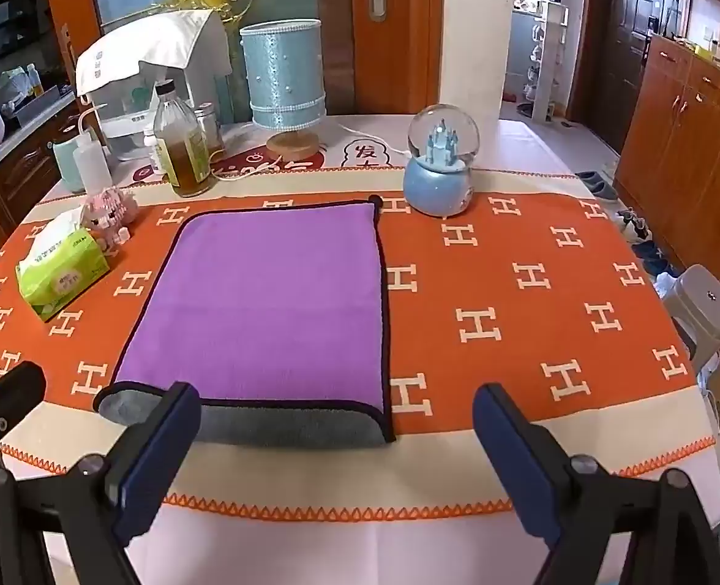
Given the surface at (264, 334) and the surface at (350, 234), the farther one from the lens is the surface at (350, 234).
Of the surface at (480, 132) and the surface at (215, 432), the one sitting further away is the surface at (480, 132).
Looking at the surface at (98, 440) and the surface at (283, 9), what sits nearer the lens is the surface at (98, 440).
The camera is separated from the surface at (553, 26) by 210 cm.
The 3D distance between the surface at (283, 9) and the surface at (480, 132) comes to 51 cm.
Measured in 3D, the distance from the surface at (350, 234) to the surface at (215, 432) is 29 cm.
